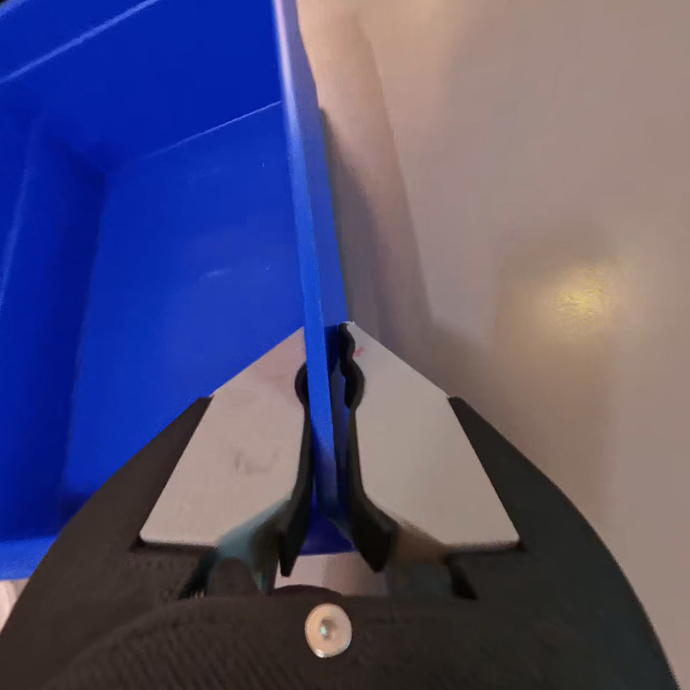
The spot at pixel (637, 125) has a depth from the camera of 0.207 m.
Comparing the spot at pixel (123, 194) with the spot at pixel (572, 476), the object at greater depth is the spot at pixel (123, 194).
The front-to-back separation from the spot at pixel (688, 610) back to the spot at pixel (427, 215) is 0.086 m.
The spot at pixel (494, 180) is at a depth of 0.218 m.
Seen from the camera, the spot at pixel (433, 105) lies at a depth of 0.249 m.
The spot at pixel (572, 476) and the spot at pixel (637, 125) sit about 0.180 m from each other.
The actual distance between the spot at pixel (427, 215) and the spot at pixel (123, 194) is close to 0.230 m.
